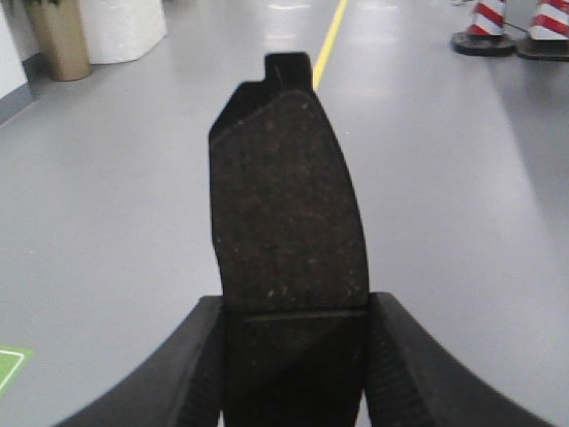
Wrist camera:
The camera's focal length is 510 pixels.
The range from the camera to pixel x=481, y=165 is 216 centimeters.
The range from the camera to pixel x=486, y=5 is 320 centimeters.
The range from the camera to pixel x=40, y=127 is 259 centimeters.
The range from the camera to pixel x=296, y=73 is 13 centimeters.
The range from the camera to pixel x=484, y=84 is 289 centimeters.
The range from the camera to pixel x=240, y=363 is 13 centimeters.
